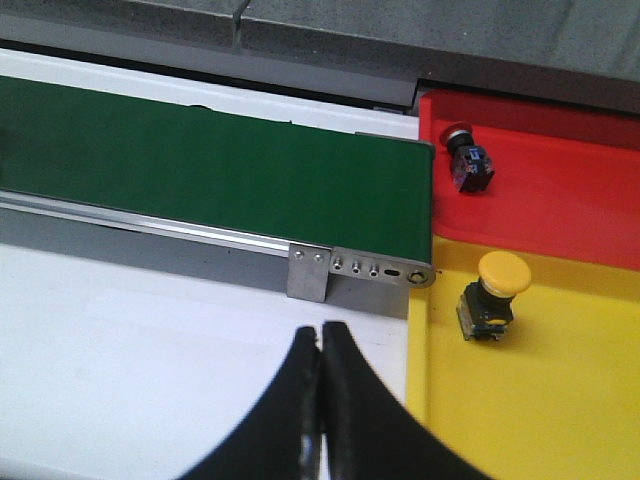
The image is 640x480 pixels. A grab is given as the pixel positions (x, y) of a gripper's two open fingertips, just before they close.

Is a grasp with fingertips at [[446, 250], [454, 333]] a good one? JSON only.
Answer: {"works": false, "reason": "slips"}

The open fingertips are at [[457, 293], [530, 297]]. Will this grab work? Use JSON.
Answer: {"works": true}

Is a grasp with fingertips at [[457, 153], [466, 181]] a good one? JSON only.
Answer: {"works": false, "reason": "too_narrow"}

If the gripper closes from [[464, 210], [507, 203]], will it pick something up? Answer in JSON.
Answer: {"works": false, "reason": "misses"}

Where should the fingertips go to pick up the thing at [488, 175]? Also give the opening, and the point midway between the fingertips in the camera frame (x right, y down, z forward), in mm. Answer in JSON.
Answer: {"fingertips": [[451, 188], [493, 183]], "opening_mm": 49, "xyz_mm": [165, -46, 525]}

